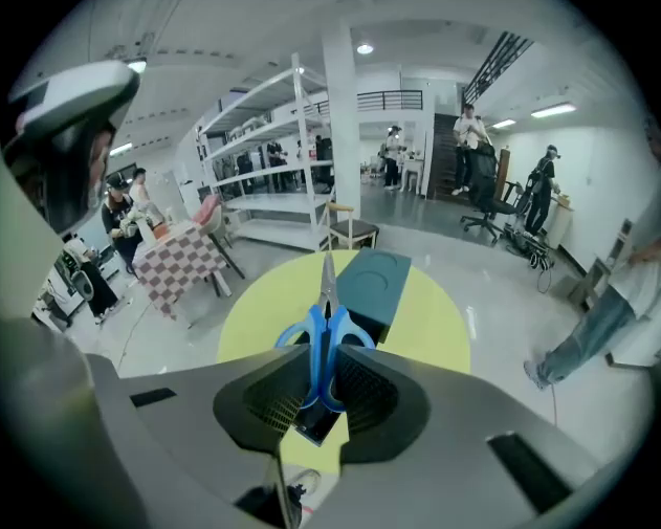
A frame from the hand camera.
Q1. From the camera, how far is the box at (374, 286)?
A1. about 32 cm

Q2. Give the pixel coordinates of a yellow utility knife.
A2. This image doesn't seem to have a yellow utility knife in it.

